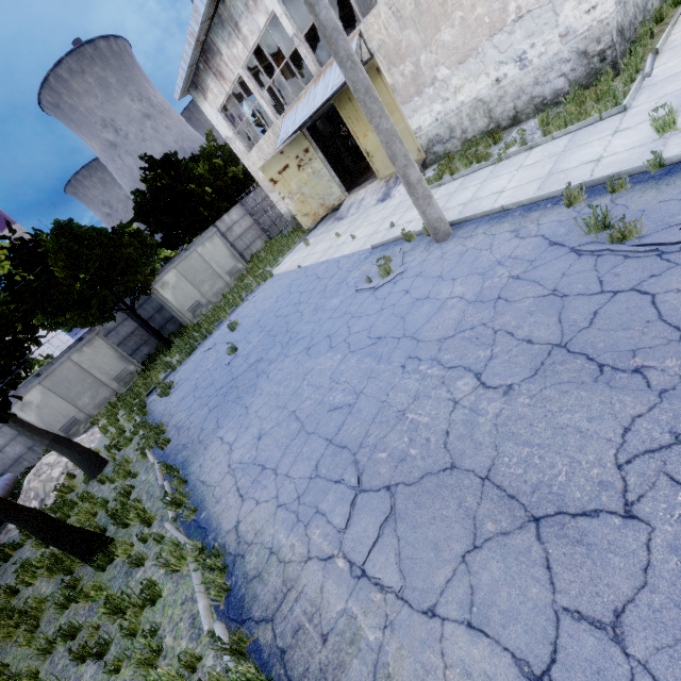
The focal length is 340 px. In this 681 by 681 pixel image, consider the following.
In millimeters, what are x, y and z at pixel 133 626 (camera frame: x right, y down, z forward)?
(-3075, 4244, 5059)

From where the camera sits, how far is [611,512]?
110 inches

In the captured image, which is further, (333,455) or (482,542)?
(333,455)

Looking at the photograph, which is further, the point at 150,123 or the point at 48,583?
the point at 150,123

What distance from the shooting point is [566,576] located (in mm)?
2693

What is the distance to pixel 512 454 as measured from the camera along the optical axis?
143 inches

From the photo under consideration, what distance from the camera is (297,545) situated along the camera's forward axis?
4496mm

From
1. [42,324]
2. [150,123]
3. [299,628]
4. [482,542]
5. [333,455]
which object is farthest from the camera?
[150,123]

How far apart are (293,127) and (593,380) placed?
52.9ft

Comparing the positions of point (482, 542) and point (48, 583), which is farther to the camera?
point (48, 583)

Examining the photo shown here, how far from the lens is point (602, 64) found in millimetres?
9102

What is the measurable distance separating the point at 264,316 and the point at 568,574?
39.3 ft

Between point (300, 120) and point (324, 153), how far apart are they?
1112cm

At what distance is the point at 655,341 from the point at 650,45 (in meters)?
11.1

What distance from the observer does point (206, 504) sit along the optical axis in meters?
6.45

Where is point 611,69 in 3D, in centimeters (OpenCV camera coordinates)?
(705, -705, 886)

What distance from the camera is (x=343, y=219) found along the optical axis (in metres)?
17.2

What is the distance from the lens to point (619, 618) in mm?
2373

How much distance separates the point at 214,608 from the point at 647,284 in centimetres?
691

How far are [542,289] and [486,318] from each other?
0.87 meters

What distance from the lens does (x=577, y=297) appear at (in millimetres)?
4617

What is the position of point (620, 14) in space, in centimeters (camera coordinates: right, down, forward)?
(730, -849, 886)

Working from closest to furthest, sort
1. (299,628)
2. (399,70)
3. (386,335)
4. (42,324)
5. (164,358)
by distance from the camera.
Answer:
(299,628) < (386,335) < (399,70) < (164,358) < (42,324)
